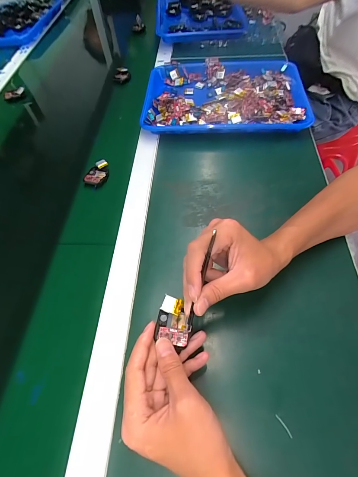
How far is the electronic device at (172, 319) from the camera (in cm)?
28.6
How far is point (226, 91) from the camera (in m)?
0.57
